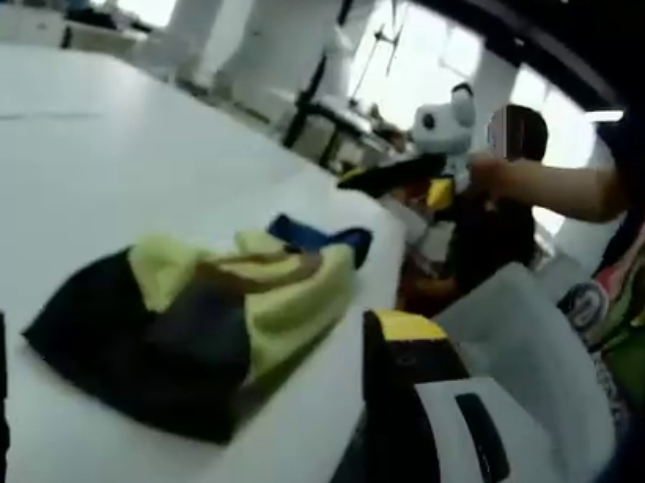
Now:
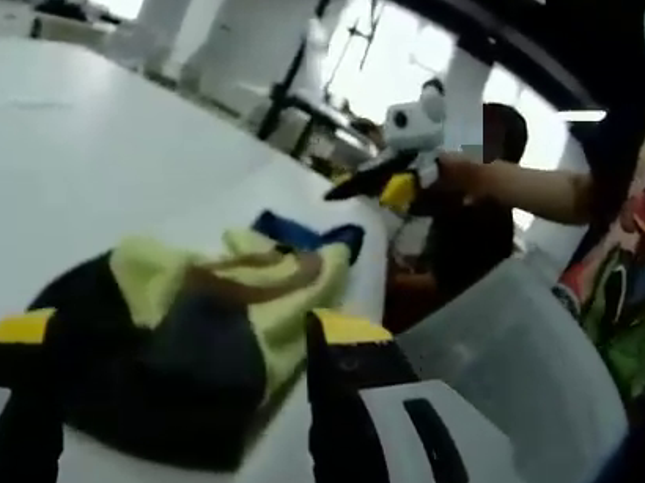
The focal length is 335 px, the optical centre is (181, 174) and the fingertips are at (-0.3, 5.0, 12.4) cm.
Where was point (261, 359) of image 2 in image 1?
[248, 341]
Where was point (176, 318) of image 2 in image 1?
[182, 304]
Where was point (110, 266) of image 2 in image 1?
[129, 260]
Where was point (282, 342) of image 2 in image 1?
[277, 328]
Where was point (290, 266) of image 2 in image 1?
[292, 263]
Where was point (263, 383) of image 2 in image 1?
[248, 362]
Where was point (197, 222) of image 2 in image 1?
[211, 223]
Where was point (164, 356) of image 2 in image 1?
[167, 334]
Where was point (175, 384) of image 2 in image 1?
[174, 358]
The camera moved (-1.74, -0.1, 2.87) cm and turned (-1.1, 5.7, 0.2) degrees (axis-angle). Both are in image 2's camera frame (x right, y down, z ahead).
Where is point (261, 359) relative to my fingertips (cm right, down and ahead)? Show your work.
In image 1: (248, 341)
Lens distortion: noticeable, but triangulation still works here
Corrected for the turn = (248, 341) rotated by (1.1, -5.7, -0.2) degrees = (214, 330)
Disparity in x = 214 - 261 = -47 px
Pixels from centre = 214 - 181 = 33 px
Depth = (focal length × move right - pixels from centre × move ahead) / disparity = (335 × (-1.74) - 33 × 2.87) / (-47) = (-582.9 - 94.71) / (-47) = -677.61 / (-47) = 14.4 cm
Right of the camera ≈ 4.0 cm
Down from the camera ≈ 9.2 cm
Offset = (right, down, depth) - fingertips = (4.0, 9.2, 14.4) - (-0.3, 5.0, 12.4) = (4.3, 4.2, 2.0) cm
Between the fingers? no
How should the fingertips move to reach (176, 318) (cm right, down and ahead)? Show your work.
In image 1: (182, 304)
Lens distortion: small
Corrected for the turn = (182, 304) rotated by (1.1, -5.7, -0.2) degrees = (149, 297)
Disparity in x = 149 - 176 = -27 px
Pixels from centre = 149 - 181 = -32 px
Depth = (focal length × move right - pixels from centre × move ahead) / disparity = (335 × (-1.74) - (-32) × 2.87) / (-27) = (-582.9 - (-91.84)) / (-27) = -491.06 / (-27) = 18.2 cm
Right of the camera ≈ -0.3 cm
Down from the camera ≈ 8.4 cm
Offset = (right, down, depth) - fingertips = (-0.3, 8.4, 18.2) - (-0.3, 5.0, 12.4) = (0.0, 3.4, 5.8) cm
Between the fingers? no
